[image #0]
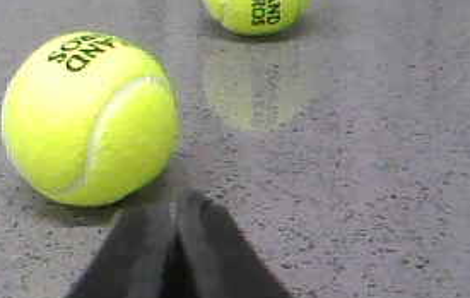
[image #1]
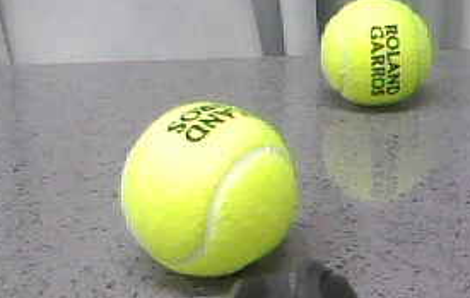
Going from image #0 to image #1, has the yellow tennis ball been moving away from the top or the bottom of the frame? The top.
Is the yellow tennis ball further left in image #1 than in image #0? No.
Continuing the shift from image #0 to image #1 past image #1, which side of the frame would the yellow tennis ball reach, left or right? Right.
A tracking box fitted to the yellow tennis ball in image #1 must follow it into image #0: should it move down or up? Up.
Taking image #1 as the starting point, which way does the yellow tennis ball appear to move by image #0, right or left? Left.
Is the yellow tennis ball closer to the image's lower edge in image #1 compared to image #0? Yes.
